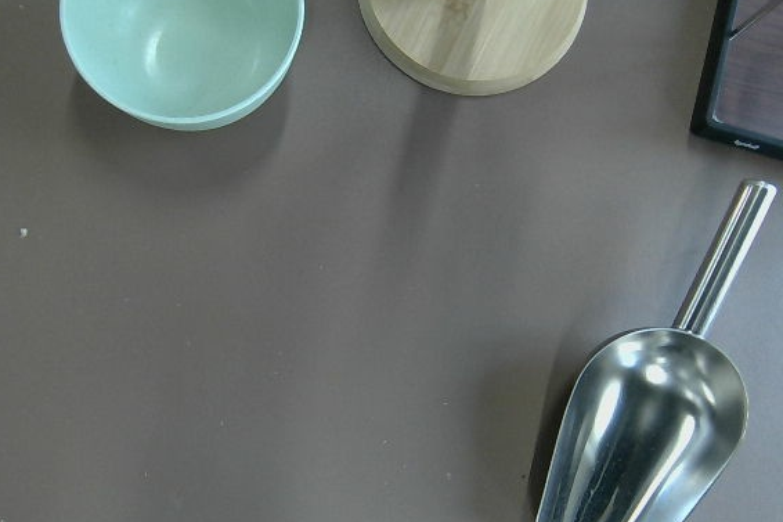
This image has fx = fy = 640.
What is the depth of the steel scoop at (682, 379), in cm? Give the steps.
Real span ≈ 8.3 cm
Endpoints: (614, 337), (746, 419)
Apparent span = √((746 − 614)² + (419 − 337)²) = 155 px
Depth = focal length × real span ÷ apparent span = 640 × 8.3 ÷ 155 = 34.3 cm
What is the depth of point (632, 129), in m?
0.410
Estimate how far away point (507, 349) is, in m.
0.393
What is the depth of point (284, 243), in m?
0.397
